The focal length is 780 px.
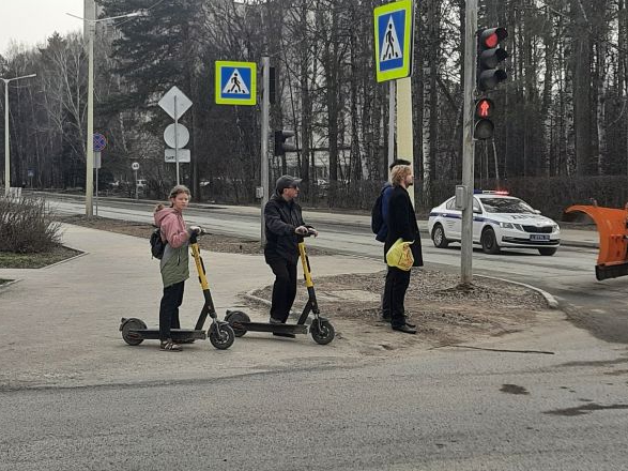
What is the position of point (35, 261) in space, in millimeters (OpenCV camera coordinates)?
(-5579, 526, 15580)

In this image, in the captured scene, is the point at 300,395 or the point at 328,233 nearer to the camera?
the point at 300,395

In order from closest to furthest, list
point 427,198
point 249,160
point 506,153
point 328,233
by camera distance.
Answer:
point 328,233
point 427,198
point 506,153
point 249,160

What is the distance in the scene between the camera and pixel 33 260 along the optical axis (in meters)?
15.8

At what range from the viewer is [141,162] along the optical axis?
6418cm

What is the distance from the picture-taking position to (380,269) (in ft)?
49.7

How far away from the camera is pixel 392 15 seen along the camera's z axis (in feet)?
33.2

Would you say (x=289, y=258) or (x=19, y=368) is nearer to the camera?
(x=19, y=368)

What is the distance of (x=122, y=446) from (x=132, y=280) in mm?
8317

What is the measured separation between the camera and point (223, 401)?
578 centimetres

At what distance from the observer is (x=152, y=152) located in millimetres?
64195

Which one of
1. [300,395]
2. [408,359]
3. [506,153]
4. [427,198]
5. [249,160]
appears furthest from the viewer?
[249,160]

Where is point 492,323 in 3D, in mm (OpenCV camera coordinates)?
(2121, 1048, 9260)

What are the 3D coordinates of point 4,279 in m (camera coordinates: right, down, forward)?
(-4.94, 0.71, 12.40)

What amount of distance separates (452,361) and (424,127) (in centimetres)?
3378

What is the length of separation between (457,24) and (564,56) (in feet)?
17.9

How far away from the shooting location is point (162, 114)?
190 ft

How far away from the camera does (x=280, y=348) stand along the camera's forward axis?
7.85 metres

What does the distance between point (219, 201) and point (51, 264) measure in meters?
42.8

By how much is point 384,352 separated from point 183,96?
885 centimetres

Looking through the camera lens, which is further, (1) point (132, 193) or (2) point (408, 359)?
(1) point (132, 193)

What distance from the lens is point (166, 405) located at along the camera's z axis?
5.68 m

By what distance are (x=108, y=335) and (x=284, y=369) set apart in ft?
7.90
